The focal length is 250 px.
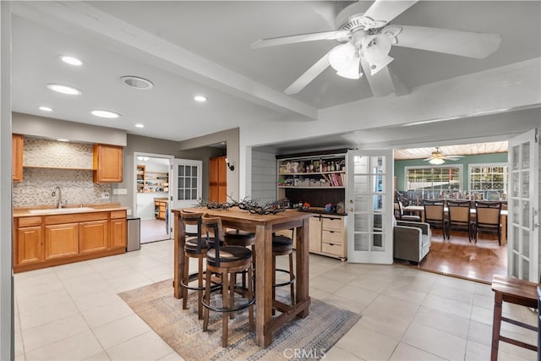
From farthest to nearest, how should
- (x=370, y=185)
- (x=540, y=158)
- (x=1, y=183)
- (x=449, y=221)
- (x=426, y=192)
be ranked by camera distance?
(x=426, y=192) → (x=449, y=221) → (x=370, y=185) → (x=540, y=158) → (x=1, y=183)

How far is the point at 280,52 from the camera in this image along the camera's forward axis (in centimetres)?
214

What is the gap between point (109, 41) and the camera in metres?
1.72

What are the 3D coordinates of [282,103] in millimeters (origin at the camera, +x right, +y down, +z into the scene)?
(151, -946, 3098)

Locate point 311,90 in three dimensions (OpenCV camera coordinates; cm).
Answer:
(48, -107, 297)

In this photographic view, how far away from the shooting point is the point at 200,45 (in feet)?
6.70

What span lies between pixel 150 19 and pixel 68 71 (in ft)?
4.50

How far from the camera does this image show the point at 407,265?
13.5 ft

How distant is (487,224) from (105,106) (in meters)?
8.01

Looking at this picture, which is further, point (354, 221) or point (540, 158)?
point (354, 221)

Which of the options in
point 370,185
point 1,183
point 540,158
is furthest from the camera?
point 370,185

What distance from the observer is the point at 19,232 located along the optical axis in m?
3.70

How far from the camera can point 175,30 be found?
1842 millimetres

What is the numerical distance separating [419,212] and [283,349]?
7.07 metres

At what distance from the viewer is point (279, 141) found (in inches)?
165

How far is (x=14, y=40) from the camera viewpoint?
1.90 m

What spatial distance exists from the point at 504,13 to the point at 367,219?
3.27 metres

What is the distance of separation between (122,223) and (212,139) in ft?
7.72

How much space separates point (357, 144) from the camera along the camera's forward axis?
4750mm

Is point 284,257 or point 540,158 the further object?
point 284,257

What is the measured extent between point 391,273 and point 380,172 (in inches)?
64.1

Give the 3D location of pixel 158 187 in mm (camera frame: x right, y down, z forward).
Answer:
(-4355, 263, 9789)

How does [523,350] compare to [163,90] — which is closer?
[523,350]
